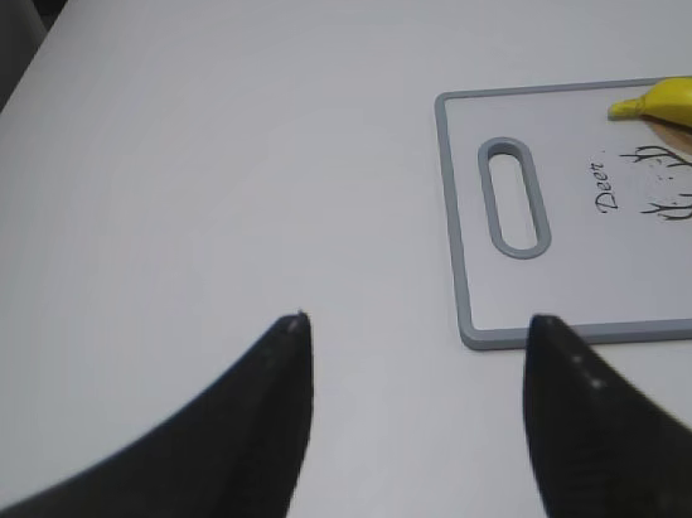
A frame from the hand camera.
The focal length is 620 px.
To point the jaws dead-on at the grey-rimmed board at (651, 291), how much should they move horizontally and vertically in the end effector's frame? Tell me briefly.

The gripper should go 0.149 m right and 0.119 m down.

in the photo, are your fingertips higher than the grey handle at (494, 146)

No.

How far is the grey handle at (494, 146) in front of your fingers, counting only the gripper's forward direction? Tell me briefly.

I'd say 0.362 m.

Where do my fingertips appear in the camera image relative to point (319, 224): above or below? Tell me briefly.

The fingertips appear below point (319, 224) in the camera image.

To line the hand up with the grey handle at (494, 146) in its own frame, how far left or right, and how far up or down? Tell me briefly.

Move 0.064 m right and 0.058 m down.

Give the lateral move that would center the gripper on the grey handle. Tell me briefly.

0.064 m right or so.

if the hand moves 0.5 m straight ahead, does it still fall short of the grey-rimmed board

No.

